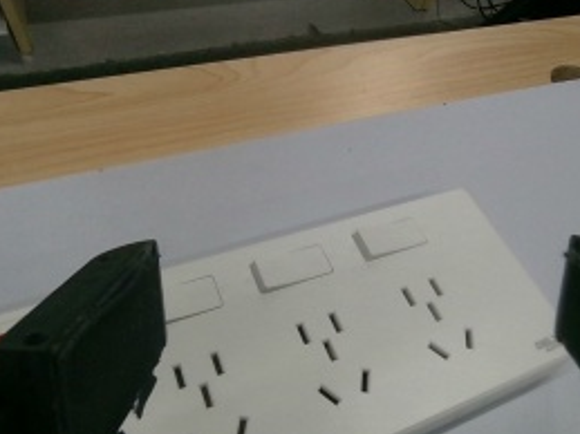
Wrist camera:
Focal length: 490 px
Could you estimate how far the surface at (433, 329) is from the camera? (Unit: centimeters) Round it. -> About 18 cm
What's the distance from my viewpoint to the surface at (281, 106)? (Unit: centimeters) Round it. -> About 32 cm
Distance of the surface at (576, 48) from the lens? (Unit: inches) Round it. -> About 16 in
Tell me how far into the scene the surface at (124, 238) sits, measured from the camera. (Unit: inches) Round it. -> About 9 in
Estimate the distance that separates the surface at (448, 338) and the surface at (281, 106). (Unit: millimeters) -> About 195 mm
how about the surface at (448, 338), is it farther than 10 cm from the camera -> Yes
